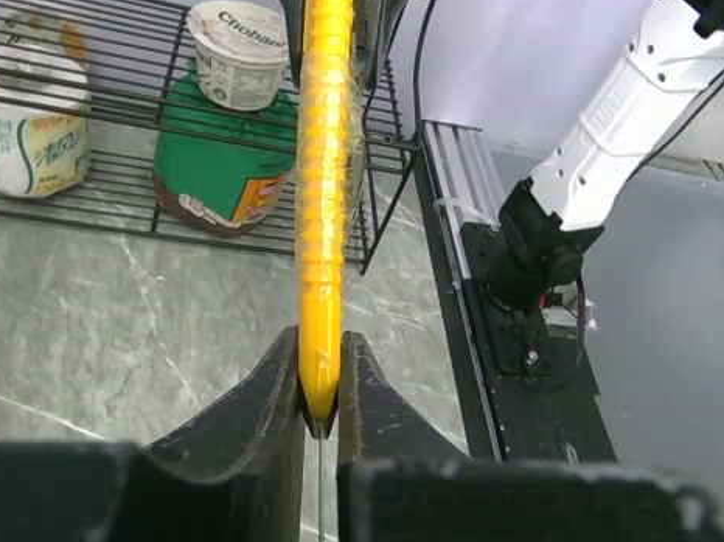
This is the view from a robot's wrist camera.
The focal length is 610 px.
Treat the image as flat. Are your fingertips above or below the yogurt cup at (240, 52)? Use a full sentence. The fingertips appear below the yogurt cup at (240, 52) in the image.
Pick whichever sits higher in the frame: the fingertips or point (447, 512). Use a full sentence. The fingertips are higher in the frame.
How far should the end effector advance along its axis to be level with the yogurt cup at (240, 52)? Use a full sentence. The yogurt cup at (240, 52) lies ahead of the gripper tips, along the gripper axis, by 35.5 centimetres.
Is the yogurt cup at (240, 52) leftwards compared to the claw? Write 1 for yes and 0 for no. 1
